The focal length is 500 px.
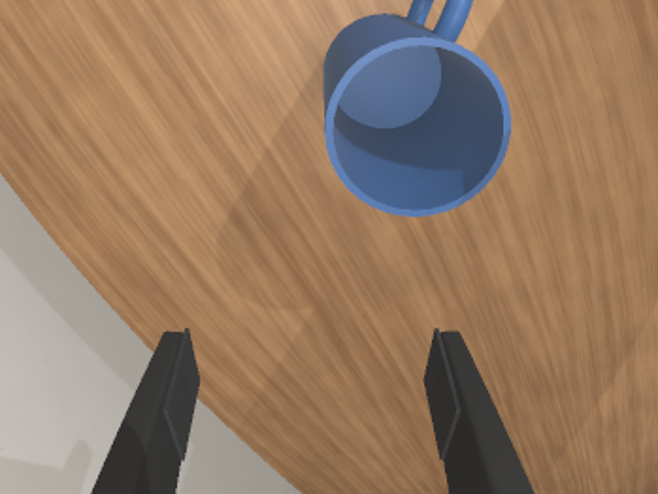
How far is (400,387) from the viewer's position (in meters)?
0.406

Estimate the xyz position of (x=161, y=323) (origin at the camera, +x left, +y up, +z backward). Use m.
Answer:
(0.130, -0.059, -0.367)

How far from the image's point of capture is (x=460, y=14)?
16.9 cm

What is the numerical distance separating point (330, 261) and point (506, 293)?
0.135 meters

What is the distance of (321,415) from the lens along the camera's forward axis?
0.424 metres

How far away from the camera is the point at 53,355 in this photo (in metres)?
0.551

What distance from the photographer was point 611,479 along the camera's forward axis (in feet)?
1.697

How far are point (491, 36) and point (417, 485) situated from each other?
1.457ft

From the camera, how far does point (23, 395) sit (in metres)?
0.479

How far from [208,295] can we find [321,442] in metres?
0.193

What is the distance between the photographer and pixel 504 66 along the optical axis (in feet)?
0.888

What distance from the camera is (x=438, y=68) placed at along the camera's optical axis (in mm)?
269

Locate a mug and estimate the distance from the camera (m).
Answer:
(415, 104), 0.280 m

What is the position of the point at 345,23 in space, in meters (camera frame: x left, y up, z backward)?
(-0.010, 0.125, -0.259)
